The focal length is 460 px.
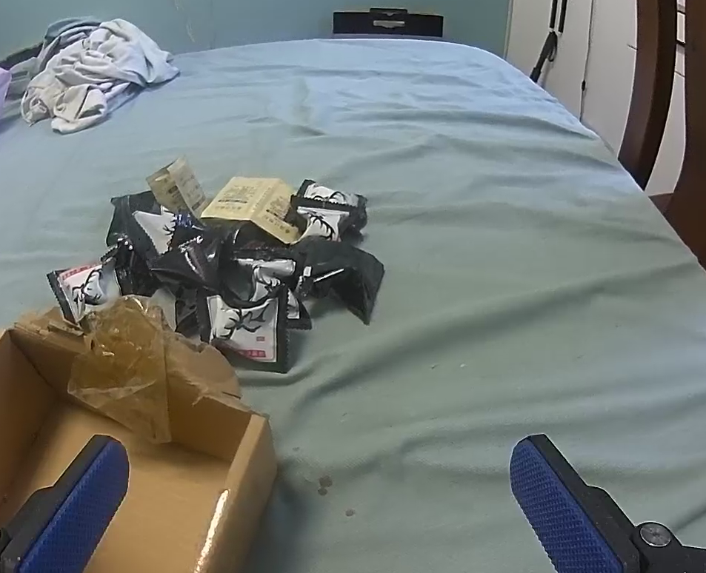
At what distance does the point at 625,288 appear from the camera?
0.355 m

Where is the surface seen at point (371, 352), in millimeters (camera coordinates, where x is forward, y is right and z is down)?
(303, 12, 43)

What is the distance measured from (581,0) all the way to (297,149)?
48.73 inches

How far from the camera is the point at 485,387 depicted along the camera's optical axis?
11.18 inches

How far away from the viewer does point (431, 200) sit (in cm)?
44.0

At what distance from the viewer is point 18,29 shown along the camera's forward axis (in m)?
1.455

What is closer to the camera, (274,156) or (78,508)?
(78,508)

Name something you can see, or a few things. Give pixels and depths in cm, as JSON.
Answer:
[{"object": "teal sheet", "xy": [469, 361], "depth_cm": 29.9}, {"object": "open cardboard box", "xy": [161, 521], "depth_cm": 21.3}]

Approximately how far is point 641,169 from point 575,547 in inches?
23.72

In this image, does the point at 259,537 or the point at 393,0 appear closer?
the point at 259,537

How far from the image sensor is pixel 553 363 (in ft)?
0.977

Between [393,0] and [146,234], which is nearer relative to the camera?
[146,234]

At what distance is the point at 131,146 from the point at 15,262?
0.243 meters

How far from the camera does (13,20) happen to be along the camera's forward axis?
142.2cm

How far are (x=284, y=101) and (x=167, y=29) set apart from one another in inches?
54.77

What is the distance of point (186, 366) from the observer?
20.8 cm

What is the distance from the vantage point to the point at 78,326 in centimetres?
21.0

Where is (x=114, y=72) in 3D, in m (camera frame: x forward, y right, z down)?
(0.684, -0.418, -0.393)
